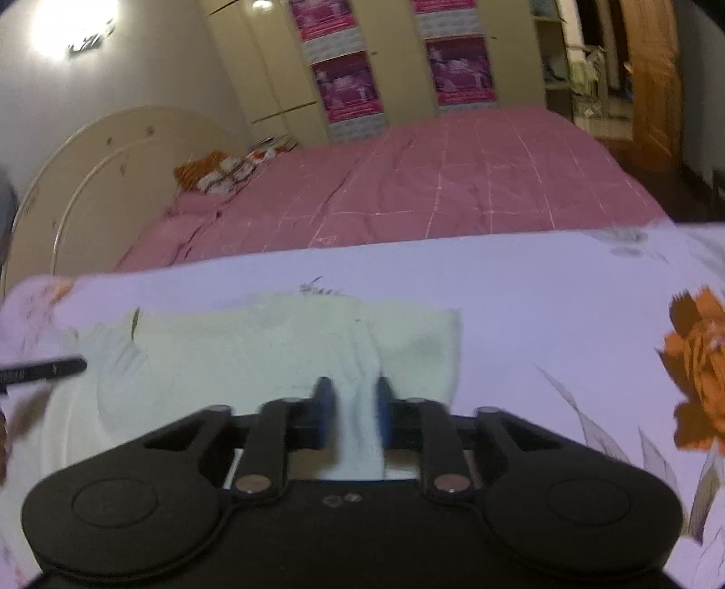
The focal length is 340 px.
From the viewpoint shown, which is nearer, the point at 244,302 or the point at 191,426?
the point at 191,426

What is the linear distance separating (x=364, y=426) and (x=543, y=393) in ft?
0.30

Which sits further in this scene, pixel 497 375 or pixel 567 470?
pixel 497 375

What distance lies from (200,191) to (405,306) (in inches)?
67.39

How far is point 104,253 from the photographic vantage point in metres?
1.15

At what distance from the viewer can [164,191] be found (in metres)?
1.46

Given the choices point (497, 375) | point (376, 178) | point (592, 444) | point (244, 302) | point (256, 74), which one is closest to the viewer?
point (592, 444)

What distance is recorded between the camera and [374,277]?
24.4cm

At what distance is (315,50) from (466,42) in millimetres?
984

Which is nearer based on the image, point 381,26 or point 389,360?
point 389,360

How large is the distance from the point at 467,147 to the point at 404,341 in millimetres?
1203

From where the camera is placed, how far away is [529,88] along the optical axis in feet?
5.43

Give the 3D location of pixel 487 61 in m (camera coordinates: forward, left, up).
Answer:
(1.603, -0.831, 1.585)

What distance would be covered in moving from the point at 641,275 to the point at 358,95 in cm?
226.9

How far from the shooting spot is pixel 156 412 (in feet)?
0.55

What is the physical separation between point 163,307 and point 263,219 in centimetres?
94.9

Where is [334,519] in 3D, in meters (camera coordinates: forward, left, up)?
(0.050, 0.004, -0.036)

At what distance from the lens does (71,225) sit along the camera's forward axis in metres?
0.98

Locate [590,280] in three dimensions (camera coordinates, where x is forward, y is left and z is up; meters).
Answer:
(0.185, -0.155, 0.020)

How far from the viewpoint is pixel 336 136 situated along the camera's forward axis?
2.17 m

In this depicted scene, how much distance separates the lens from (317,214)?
104.1 cm

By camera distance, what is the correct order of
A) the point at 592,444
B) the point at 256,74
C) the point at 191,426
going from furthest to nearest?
the point at 256,74 > the point at 592,444 > the point at 191,426

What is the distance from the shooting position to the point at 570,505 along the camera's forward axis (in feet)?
0.15
